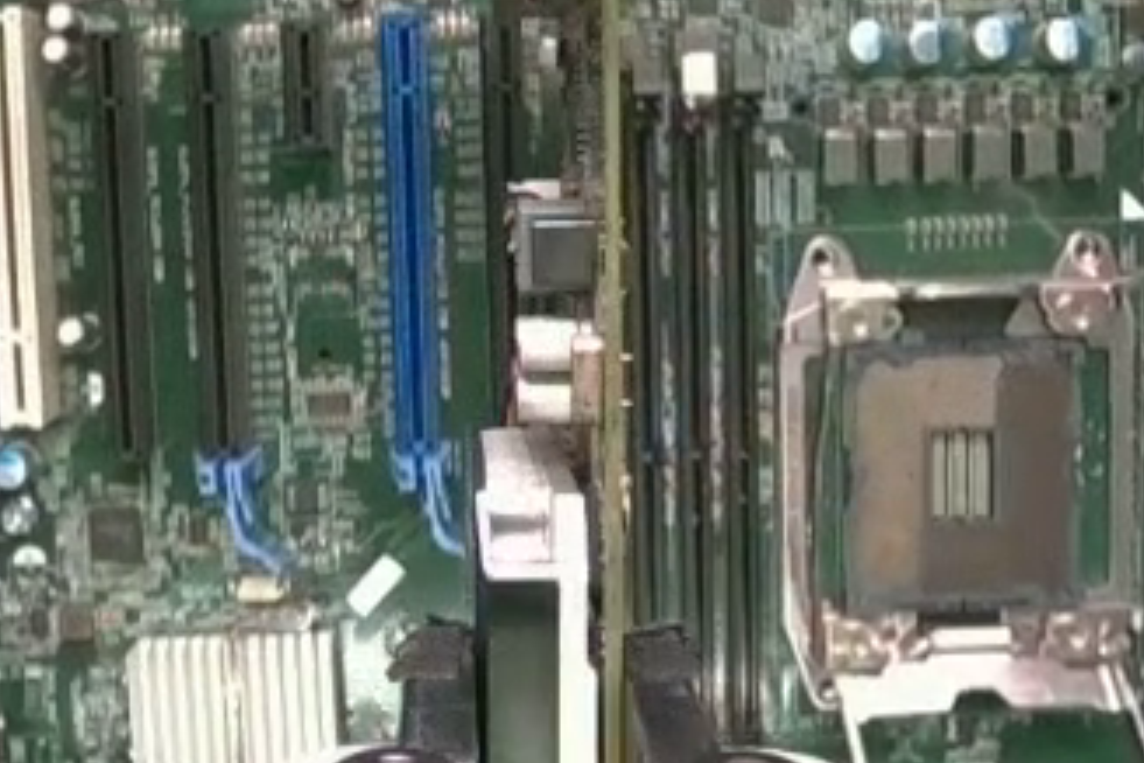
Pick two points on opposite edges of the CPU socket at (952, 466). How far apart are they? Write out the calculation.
True span ≈ 7.8 cm
Edges: (783, 472), (1140, 461)
Span in pixels = √((1140 - 783)² + (472 - 461)²) = 357 px
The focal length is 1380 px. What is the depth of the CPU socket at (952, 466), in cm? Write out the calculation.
Distance from the camera = focal length × true span / span in pixels = 1380 × 7.8 / 357 = 30.2 cm
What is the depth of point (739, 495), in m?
0.296
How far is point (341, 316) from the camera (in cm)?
29.6
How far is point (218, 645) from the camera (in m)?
0.297
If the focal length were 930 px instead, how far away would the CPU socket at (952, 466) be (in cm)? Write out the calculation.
Distance from the camera = focal length × true span / span in pixels = 930 × 7.8 / 357 = 20.3 cm
